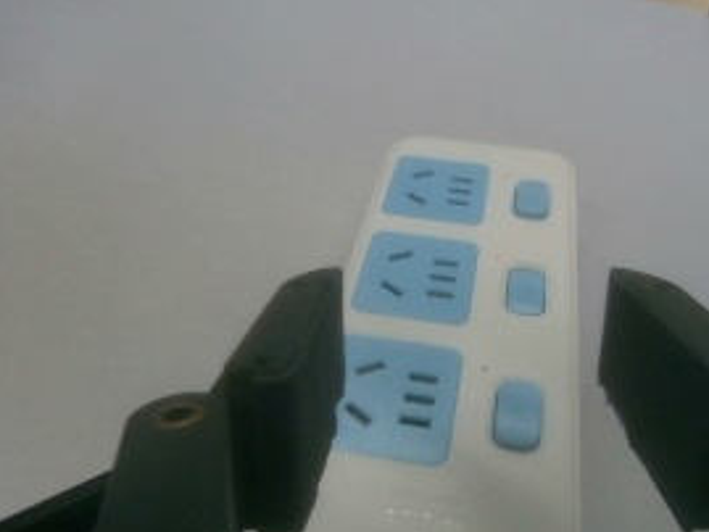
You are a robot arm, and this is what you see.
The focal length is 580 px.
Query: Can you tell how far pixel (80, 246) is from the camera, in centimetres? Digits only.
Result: 23.2
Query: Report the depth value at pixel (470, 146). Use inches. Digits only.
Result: 8.6
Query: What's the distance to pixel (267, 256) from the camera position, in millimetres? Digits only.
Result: 222
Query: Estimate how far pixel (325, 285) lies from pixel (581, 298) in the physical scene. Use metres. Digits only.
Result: 0.137
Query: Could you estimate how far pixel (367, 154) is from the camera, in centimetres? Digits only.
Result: 26.4
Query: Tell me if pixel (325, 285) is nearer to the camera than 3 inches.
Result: no
